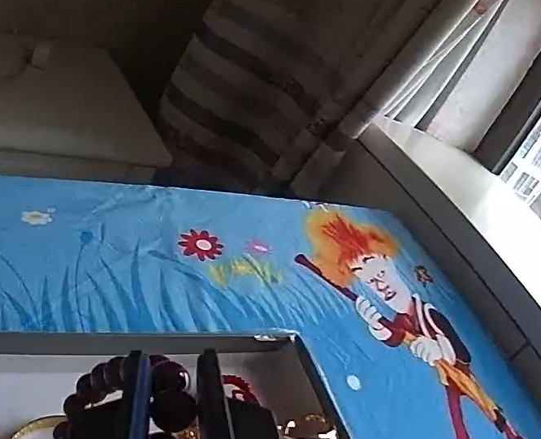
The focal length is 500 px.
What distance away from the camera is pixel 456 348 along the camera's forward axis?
471 mm

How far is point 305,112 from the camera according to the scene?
0.807 metres

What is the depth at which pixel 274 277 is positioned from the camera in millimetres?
404

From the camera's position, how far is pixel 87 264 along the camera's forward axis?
0.307m

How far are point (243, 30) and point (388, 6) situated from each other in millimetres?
251

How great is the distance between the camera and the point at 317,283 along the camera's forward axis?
42.8cm

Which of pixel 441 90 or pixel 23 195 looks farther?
pixel 441 90

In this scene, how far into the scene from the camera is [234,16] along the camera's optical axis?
31.51 inches

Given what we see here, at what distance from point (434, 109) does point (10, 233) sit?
756mm

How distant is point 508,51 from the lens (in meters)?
0.835

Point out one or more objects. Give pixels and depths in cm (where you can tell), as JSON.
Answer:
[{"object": "dark red bead bracelet", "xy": [173, 409]}, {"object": "nightstand", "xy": [15, 109], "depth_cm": 66.0}]

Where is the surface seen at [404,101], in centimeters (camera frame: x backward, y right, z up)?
(-79.3, 22.6, 19.4)

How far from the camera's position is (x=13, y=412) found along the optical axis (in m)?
0.201

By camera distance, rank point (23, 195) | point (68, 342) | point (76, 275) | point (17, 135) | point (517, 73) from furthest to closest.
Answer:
1. point (517, 73)
2. point (17, 135)
3. point (23, 195)
4. point (76, 275)
5. point (68, 342)

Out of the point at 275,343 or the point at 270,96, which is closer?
the point at 275,343

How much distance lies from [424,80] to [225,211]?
1.645 feet

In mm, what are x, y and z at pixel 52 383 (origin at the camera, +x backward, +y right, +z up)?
(-225, -107, -83)

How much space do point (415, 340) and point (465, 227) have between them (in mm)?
221
